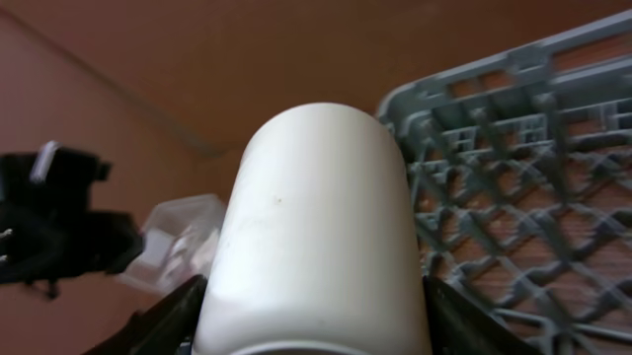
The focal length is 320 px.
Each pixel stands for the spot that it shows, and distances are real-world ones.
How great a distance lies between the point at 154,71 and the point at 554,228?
2.535 feet

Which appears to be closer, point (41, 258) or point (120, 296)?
point (41, 258)

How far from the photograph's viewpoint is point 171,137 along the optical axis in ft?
3.38

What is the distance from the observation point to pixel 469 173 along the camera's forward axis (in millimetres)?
358

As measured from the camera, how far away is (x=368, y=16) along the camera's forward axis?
15.83 inches

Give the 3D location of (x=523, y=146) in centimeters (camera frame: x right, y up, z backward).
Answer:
(21.9, 3.1, -33.1)

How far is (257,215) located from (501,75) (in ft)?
1.05

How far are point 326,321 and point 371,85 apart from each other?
47.9 centimetres

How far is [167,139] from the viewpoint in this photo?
1023mm

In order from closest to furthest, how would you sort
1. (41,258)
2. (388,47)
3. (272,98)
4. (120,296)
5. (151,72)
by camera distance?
(41,258), (388,47), (272,98), (151,72), (120,296)

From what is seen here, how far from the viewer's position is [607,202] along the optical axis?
10.42 inches

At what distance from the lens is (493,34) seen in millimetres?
364

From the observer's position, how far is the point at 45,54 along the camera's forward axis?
0.84m

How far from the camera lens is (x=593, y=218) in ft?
0.86

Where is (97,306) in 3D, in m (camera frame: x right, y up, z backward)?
(-0.603, -0.364, -0.886)

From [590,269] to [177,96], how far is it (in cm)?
81.3

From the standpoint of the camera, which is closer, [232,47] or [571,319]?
[571,319]

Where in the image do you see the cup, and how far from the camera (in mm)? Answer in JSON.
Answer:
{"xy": [316, 237], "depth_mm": 77}
